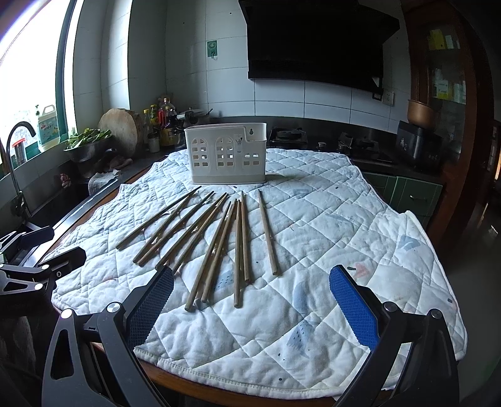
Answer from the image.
In the real scene, the cream slotted utensil holder at x=225, y=153 and the white quilted cloth at x=329, y=225 are separated by twenty-seven centimetres, point to point.
The physical width of the cream slotted utensil holder comes out to nineteen centimetres.
Between the white quilted cloth and the cream slotted utensil holder, the greater distance from the camera belongs to the cream slotted utensil holder.
